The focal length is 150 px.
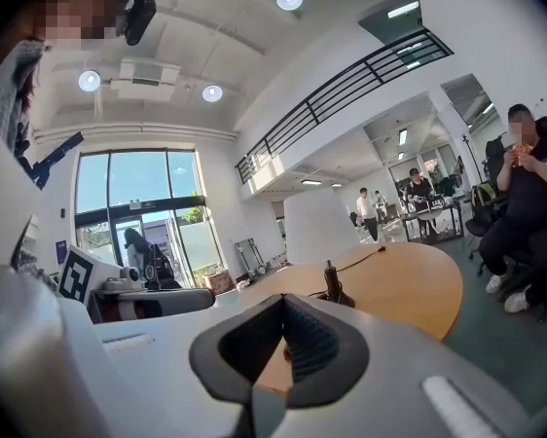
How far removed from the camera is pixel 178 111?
3605 millimetres

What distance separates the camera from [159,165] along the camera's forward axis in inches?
135.06

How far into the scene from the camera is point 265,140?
144.82 inches

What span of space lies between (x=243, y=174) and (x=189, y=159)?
1780 mm

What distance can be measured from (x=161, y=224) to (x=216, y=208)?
151.3 cm

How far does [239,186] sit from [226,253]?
2165mm

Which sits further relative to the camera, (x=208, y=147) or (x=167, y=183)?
(x=208, y=147)

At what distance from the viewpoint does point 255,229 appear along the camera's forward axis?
4623 mm

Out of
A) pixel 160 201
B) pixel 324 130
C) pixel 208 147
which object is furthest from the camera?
pixel 208 147

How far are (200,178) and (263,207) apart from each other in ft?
7.24

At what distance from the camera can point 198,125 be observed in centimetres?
398.1

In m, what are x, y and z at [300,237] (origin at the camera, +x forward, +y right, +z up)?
(0.340, 0.063, -0.045)

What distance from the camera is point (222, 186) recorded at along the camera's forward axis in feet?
14.12

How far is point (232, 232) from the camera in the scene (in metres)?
4.12

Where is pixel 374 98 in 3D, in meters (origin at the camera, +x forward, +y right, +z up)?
(1.678, 1.584, 1.988)

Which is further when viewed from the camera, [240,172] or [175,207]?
[240,172]

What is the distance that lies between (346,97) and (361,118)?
67.2cm

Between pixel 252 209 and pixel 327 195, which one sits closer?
pixel 327 195

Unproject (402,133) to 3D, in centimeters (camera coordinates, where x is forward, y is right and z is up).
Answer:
(223.2, 273.1, 188.6)

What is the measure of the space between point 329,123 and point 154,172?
14.306 ft

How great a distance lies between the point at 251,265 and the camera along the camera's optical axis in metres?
4.14

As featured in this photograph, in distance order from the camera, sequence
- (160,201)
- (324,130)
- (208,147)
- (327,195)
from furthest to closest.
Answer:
(208,147), (160,201), (324,130), (327,195)

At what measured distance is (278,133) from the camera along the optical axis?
339.5 centimetres
